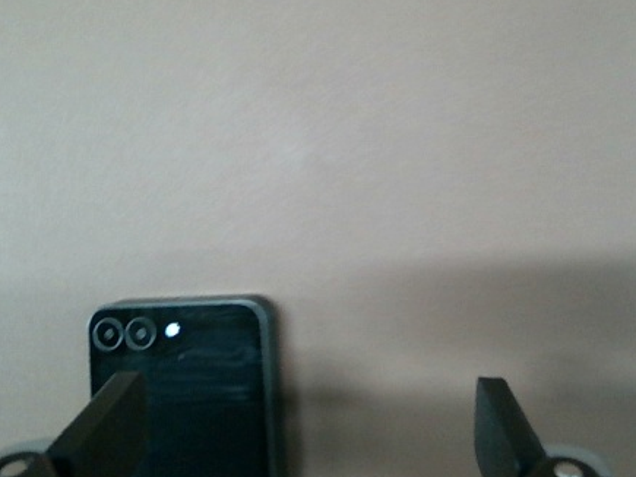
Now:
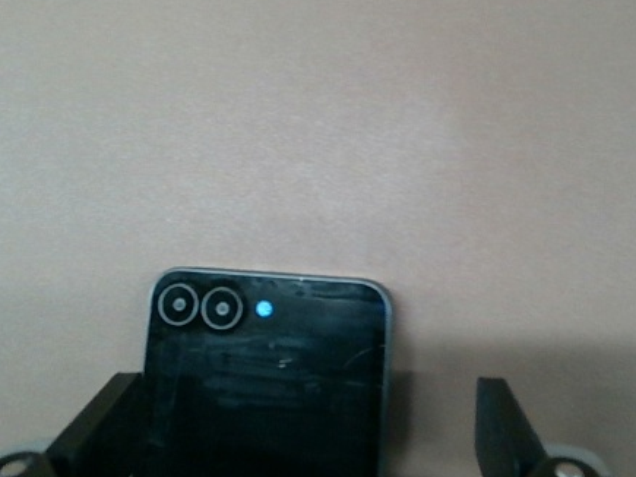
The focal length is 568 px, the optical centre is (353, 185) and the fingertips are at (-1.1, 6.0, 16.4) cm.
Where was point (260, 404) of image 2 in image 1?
[178, 401]
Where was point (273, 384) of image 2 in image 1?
[185, 385]
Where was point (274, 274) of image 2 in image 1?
[178, 301]
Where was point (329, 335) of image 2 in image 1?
[222, 344]
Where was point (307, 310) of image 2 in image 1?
[204, 327]
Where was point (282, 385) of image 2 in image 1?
[192, 385]
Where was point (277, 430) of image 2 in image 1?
[193, 420]
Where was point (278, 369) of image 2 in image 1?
[188, 374]
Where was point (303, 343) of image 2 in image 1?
[204, 352]
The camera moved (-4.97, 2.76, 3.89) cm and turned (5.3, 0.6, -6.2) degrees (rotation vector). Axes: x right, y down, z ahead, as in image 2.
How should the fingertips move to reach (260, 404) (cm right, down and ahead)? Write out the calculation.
Same point in image 1: (178, 401)
Lens distortion: small
With the camera's turn undone = (178, 401) rotated by (-5.3, -0.6, 6.2) degrees = (138, 443)
Disparity in x = 138 - 260 = -122 px
Pixels from centre = 138 - 353 = -215 px
Depth = (focal length * move right - pixels from centre * move ahead) / disparity = (568 * (-4.97) - (-215) * 3.89) / (-122) = (-2822.96 - (-836.35)) / (-122) = -1986.61 / (-122) = 16.3 cm
Right of the camera = (x - centre x) * depth / focal length = (260 - 353) * 16.3 / 568 = -2.7 cm
Down from the camera = (y - centre y) * depth / focal length = (404 - 185) * 16.3 / 568 = 6.3 cm
Offset = (right, down, depth) - fingertips = (-2.7, 6.3, 16.3) - (-1.1, 6.0, 16.4) = (-1.6, 0.3, -0.1) cm
If I closed now, would that point be between the fingertips? yes
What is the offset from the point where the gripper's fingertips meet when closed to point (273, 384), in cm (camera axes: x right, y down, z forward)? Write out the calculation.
Same point in image 1: (185, 385)
Lens distortion: small
With the camera's turn undone = (185, 385) rotated by (-5.3, -0.6, 6.2) degrees = (148, 426)
Disparity in x = 148 - 273 = -125 px
Pixels from centre = 148 - 353 = -205 px
Depth = (focal length * move right - pixels from centre * move ahead) / disparity = (568 * (-4.97) - (-205) * 3.89) / (-125) = (-2822.96 - (-797.45)) / (-125) = -2025.51 / (-125) = 16.2 cm
Right of the camera = (x - centre x) * depth / focal length = (273 - 353) * 16.2 / 568 = -2.3 cm
Down from the camera = (y - centre y) * depth / focal length = (384 - 185) * 16.2 / 568 = 5.7 cm
Offset = (right, down, depth) - fingertips = (-2.3, 5.7, 16.2) - (-1.1, 6.0, 16.4) = (-1.2, -0.3, -0.2) cm
If I closed now, would that point be between the fingertips? yes
